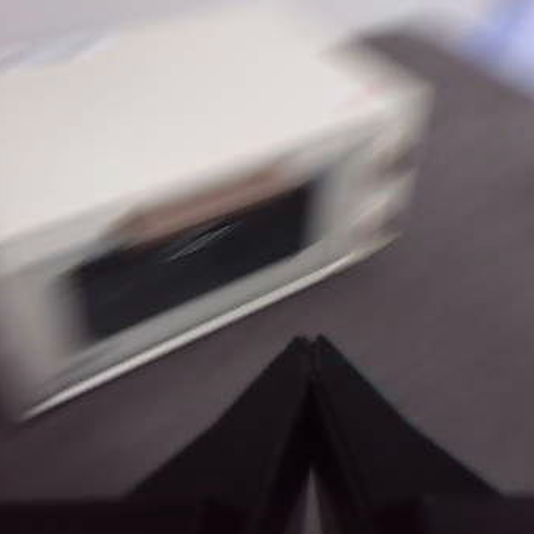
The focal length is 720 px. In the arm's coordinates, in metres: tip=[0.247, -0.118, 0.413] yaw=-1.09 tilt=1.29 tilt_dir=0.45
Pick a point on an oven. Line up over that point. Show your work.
Oven: pixel (157, 185)
Spot straight below the gripper: below the image
Offset right in the image: about -0.081 m
Offset up in the image: about 0.311 m
Image right, in the arm's axes = (cos(yaw), sin(yaw)) = (cos(-1.09), sin(-1.09)) = (0.462, -0.887)
Image up, in the arm's axes = (-sin(yaw), cos(yaw)) = (0.887, 0.462)
Move = offset right * image right + offset up * image up = -0.081 * (0.462, -0.887) + 0.311 * (0.887, 0.462) = (0.238, 0.216) m
Goal = tip + move = (0.247, -0.118) + (0.238, 0.216) = (0.485, 0.098) m
Distance to move = sqrt(0.238^2 + 0.216^2) = 0.321 m
Lined up to begin with (within 0.02 m)? 0.321 >= 0.02, so no
